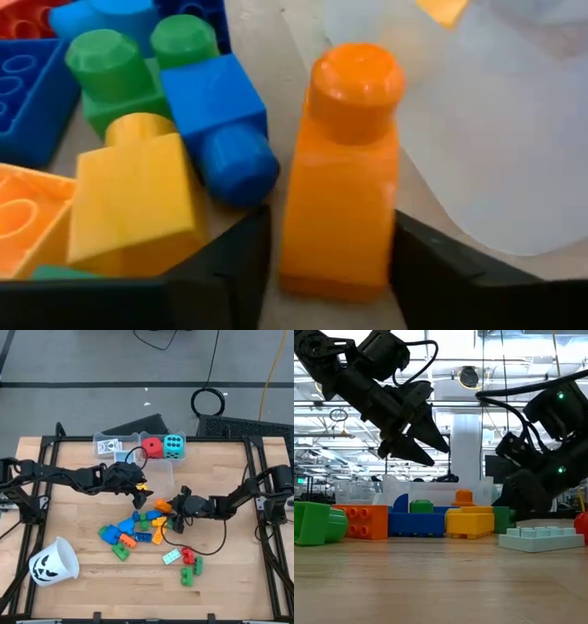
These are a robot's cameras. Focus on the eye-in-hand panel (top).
1. teleop here, will the upright orange block near (345, 174) fit between the pads at 2.7 in open? Answer yes or no.
Yes
2. The upright orange block near (345, 174): how long (inches)?
3.2 in
